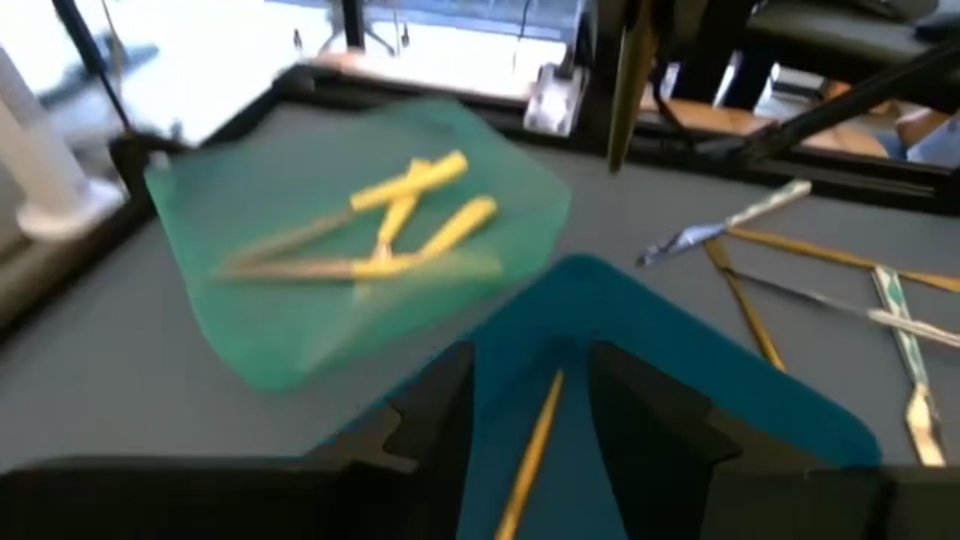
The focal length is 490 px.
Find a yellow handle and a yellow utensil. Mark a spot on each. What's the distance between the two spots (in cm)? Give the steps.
Yellow handle: at (435, 177), depth ≈ 43.5 cm
Yellow utensil: at (774, 240), depth ≈ 42.6 cm
Offset across the image ≈ 30.5 cm
Depth offset = 43.5 - 42.6 = 0.9 cm
Straight-line distance = √(offset across the image² + depth offset²) = √(30.5² + 0.9²) = 30.5 cm
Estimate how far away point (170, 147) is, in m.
0.424
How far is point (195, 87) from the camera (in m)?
2.303
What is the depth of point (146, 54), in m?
2.491
